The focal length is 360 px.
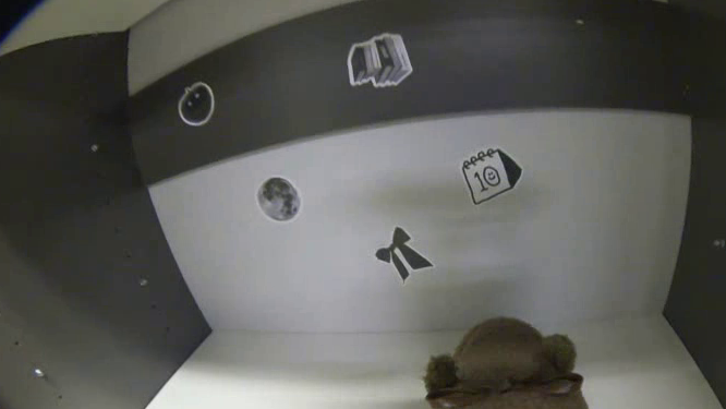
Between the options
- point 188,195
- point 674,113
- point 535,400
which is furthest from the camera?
point 188,195

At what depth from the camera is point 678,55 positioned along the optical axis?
6.38 inches

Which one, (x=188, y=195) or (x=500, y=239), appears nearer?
(x=500, y=239)

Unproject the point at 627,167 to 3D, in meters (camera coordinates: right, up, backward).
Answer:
(0.191, 0.043, -0.206)

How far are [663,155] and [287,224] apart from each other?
1.036 ft

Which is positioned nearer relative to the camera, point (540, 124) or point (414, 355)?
point (540, 124)

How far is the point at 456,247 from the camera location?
0.264 metres

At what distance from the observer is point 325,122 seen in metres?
0.266

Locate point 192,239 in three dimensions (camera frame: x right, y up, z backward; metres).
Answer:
(-0.182, -0.032, -0.339)

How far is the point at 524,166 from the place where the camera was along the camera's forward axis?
0.233 meters

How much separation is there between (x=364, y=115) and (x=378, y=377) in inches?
9.14

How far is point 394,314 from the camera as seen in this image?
11.75 inches

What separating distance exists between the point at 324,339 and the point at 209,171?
0.699ft

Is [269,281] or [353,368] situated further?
[269,281]

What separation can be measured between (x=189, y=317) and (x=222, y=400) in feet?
0.448

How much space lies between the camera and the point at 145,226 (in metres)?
0.323

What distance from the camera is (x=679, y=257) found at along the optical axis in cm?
19.9

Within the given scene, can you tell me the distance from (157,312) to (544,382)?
0.362 metres

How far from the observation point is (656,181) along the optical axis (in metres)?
0.199

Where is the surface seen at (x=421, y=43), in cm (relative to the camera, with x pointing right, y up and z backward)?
(3.5, 13.6, -23.0)

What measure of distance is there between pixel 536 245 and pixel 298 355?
0.243 metres

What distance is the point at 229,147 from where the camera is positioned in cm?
29.4

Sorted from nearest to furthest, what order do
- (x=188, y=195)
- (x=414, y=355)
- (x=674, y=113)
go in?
1. (x=674, y=113)
2. (x=414, y=355)
3. (x=188, y=195)
